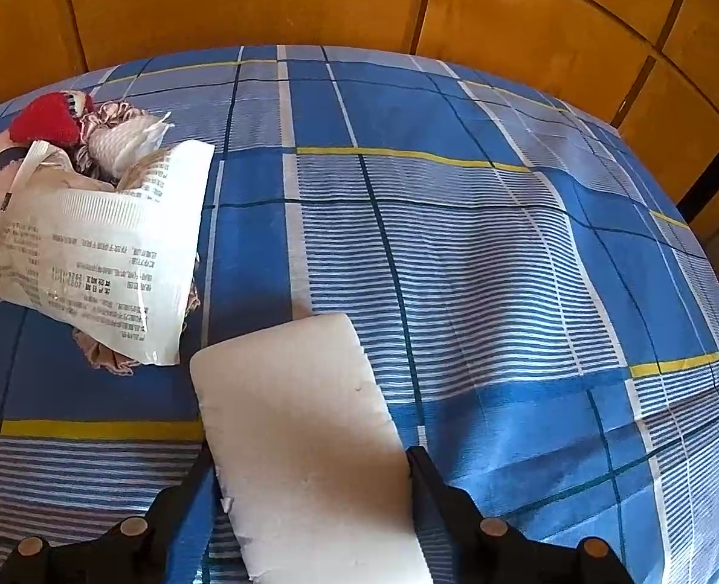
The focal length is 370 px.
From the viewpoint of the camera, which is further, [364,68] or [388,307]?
[364,68]

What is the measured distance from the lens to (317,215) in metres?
0.179

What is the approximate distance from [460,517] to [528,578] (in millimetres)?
24

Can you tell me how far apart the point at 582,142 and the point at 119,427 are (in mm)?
448

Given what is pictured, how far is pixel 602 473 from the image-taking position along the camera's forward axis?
0.127m

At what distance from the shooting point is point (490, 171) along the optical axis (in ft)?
0.768

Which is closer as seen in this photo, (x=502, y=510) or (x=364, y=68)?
(x=502, y=510)

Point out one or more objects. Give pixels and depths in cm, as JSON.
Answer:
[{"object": "printed white pouch", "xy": [103, 253], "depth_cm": 10.3}, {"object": "white foam block", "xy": [315, 464], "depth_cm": 9.4}]

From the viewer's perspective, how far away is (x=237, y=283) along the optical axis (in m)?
0.149

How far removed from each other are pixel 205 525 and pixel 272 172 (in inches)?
6.79

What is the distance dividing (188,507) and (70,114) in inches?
7.91

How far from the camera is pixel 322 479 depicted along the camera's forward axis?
93mm

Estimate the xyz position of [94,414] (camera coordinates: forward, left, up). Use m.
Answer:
(0.105, 0.096, -0.042)

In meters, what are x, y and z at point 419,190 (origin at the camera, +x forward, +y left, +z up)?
(0.205, -0.034, 0.058)

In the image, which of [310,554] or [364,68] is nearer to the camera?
[310,554]

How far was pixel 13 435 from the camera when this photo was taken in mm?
90

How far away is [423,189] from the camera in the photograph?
0.677 feet

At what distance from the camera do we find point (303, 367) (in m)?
0.109
